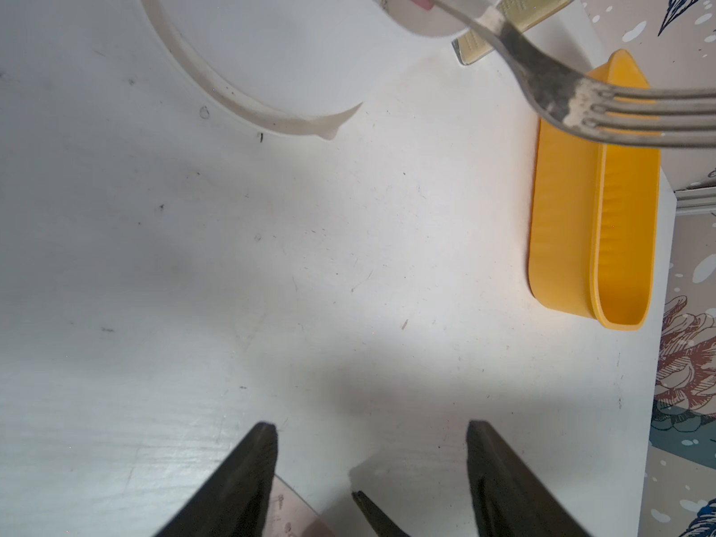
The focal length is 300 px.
1. Which way, and how far, should the hand shift sideways to be centered on the fork @ x=646, y=110? No need to be exact. Tell me briefly.
I'd say 82 mm to the right.
2. Operator check: the storage box @ x=561, y=233 left or right of TCP? Tell me briefly.
I'd say right.
3. I'm the arm. In my wrist camera, how far is the fork @ x=646, y=110 above or below where I'm pointing? No need to be exact. Tell me briefly.
About 85 mm up.
4. Estimate depth: the storage box @ x=561, y=233. No need to be exact. Tell me briefly.
It's about 274 mm away.
